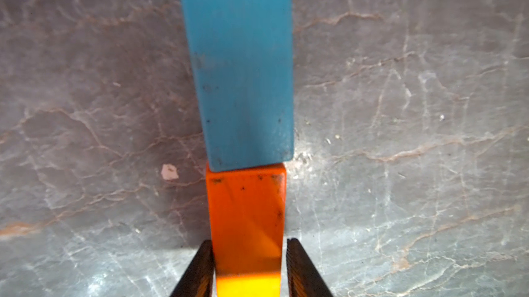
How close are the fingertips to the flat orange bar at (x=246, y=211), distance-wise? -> around 2.9 centimetres
